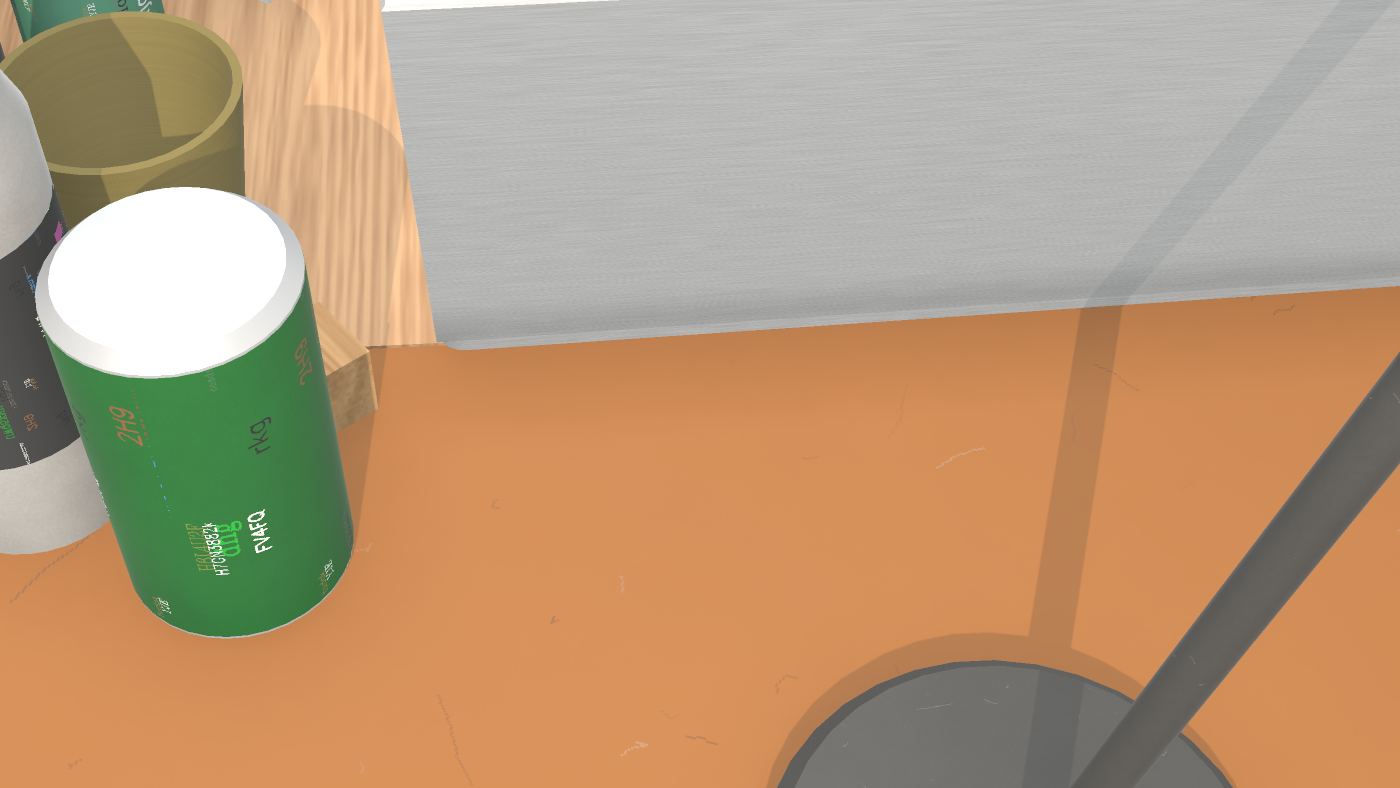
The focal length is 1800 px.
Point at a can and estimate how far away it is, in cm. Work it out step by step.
Position in the image: (202, 405)
Edges: (86, 453), (324, 369)
Size in pixels = √((324 − 86)² + (453 − 369)²) = 252 px
True size ≈ 6.4 cm
Distance from the camera = focal length × true size / size in pixels = 1800 × 6.4 / 252 = 45.7 cm
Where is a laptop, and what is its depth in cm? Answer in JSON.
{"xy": [886, 158], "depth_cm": 48.5}
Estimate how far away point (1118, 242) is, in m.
0.564
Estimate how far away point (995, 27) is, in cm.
42.1
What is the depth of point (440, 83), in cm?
41.9
